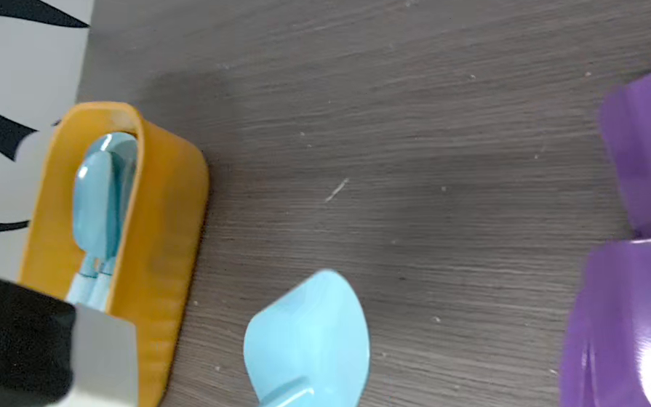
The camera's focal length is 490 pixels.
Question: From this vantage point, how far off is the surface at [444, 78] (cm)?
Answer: 29.6 cm from the camera.

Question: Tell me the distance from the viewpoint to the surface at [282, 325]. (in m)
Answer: Looks like 0.210 m.

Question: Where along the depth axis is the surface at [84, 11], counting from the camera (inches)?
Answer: About 28.9 in from the camera.

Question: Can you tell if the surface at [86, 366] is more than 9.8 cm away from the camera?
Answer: yes

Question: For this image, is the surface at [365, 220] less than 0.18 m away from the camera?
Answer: no

